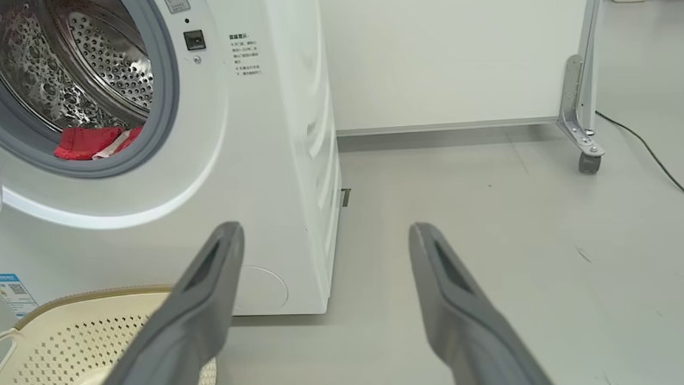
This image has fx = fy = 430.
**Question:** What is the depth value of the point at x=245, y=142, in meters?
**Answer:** 0.485 meters or so.

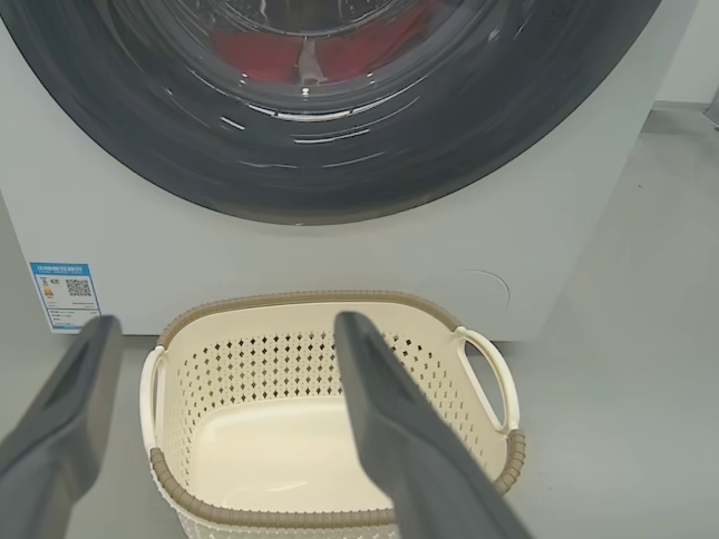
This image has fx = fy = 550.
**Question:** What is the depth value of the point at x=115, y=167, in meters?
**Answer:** 0.433 meters or so.

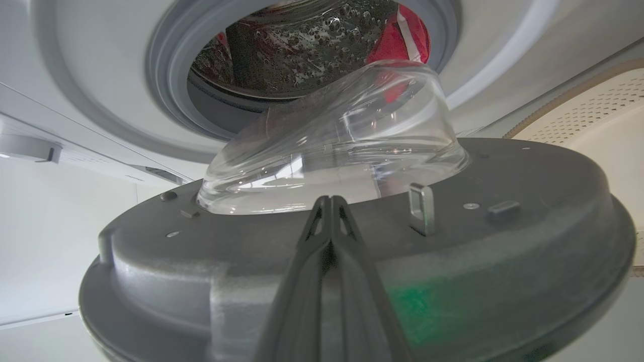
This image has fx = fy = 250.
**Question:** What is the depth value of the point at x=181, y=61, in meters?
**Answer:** 0.155 meters or so.

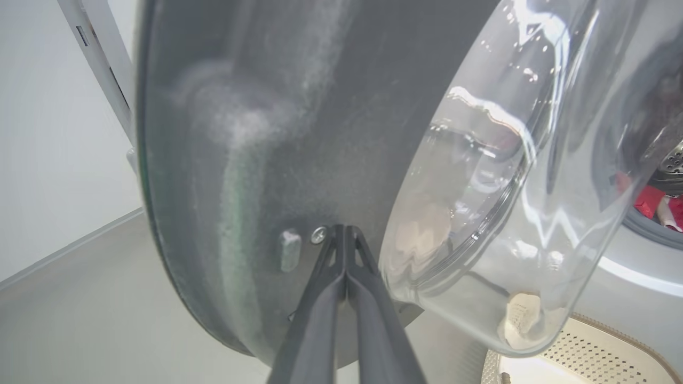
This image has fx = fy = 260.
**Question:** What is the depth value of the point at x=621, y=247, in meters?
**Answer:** 0.371 meters or so.

